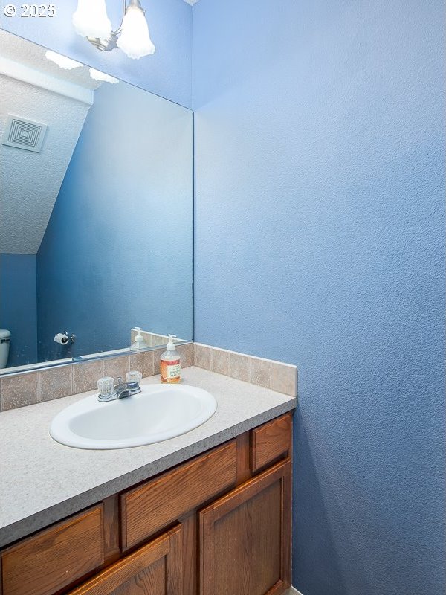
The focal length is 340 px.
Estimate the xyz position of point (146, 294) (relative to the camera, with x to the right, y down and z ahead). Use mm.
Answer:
(-340, -12, 1540)

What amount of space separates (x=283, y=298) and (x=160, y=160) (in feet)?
2.82

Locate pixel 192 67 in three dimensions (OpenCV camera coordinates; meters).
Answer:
(-0.14, -1.08, 1.61)

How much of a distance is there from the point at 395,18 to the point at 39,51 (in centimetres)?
113

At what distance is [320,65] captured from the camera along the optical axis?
1.14 m

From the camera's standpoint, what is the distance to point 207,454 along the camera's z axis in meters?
0.95

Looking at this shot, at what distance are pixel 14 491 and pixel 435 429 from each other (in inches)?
40.3

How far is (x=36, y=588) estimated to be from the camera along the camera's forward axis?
654 millimetres

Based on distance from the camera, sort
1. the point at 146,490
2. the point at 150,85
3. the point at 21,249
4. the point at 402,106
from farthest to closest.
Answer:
the point at 150,85 > the point at 21,249 > the point at 402,106 > the point at 146,490

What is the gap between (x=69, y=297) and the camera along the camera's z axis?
129 centimetres

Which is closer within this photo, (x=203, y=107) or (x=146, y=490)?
(x=146, y=490)

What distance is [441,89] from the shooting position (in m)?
0.90

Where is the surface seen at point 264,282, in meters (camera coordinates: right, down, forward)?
(0.16, -0.06, 1.32)

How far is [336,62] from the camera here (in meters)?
1.10

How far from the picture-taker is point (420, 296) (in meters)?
0.95

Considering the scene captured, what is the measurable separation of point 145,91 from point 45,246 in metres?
0.81

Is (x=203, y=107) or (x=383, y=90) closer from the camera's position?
(x=383, y=90)

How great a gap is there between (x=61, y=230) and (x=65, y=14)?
0.75 metres

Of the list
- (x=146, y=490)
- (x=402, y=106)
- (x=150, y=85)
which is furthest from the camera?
(x=150, y=85)

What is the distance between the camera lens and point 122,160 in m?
1.45

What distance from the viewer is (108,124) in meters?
1.39

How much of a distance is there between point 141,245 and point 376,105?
1.02 meters

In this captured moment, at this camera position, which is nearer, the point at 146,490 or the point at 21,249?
the point at 146,490
